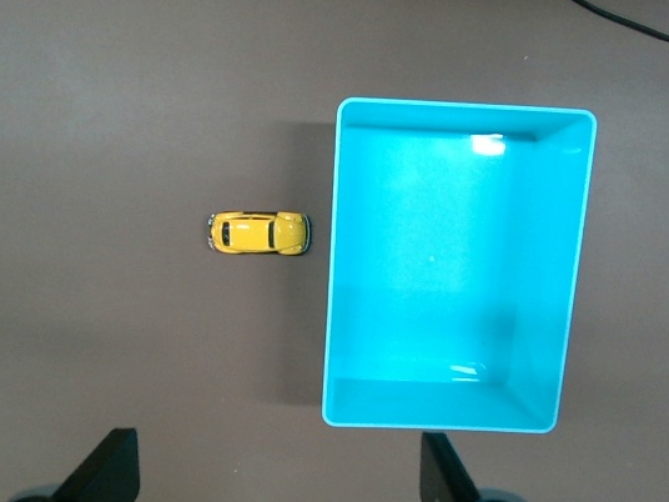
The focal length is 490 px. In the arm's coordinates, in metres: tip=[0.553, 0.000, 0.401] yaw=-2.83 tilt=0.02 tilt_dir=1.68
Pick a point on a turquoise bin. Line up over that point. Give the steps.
Turquoise bin: at (458, 199)
Where the gripper would land: (304, 272)
Error right in the image ≈ 0.173 m
Error up in the image ≈ 0.081 m
Image right, in the arm's axes = (cos(yaw), sin(yaw)) = (cos(-2.83), sin(-2.83)) = (-0.952, -0.307)
Image up, in the arm's axes = (-sin(yaw), cos(yaw)) = (0.307, -0.952)
Move = error right * image right + error up * image up = 0.173 * (-0.952, -0.307) + 0.081 * (0.307, -0.952) = (-0.140, -0.130) m
New position = tip + move = (0.553, 0.000) + (-0.140, -0.130) = (0.413, -0.130) m
Distance to move = sqrt((-0.140)^2 + (-0.130)^2) = 0.191 m
Lined up to begin with (within 0.02 m)? 0.191 >= 0.02, so no
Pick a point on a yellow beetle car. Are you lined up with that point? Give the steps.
Yellow beetle car: at (236, 232)
Where the gripper would land: (304, 272)
Error right in the image ≈ -0.069 m
Error up in the image ≈ 0.049 m
Image right, in the arm's axes = (cos(yaw), sin(yaw)) = (cos(-2.83), sin(-2.83)) = (-0.952, -0.307)
Image up, in the arm's axes = (-sin(yaw), cos(yaw)) = (0.307, -0.952)
Move = error right * image right + error up * image up = -0.069 * (-0.952, -0.307) + 0.049 * (0.307, -0.952) = (0.081, -0.025) m
New position = tip + move = (0.553, 0.000) + (0.081, -0.025) = (0.634, -0.025) m
Distance to move = sqrt(0.081^2 + (-0.025)^2) = 0.085 m
Lined up (within 0.02 m)? 0.085 >= 0.02, so no
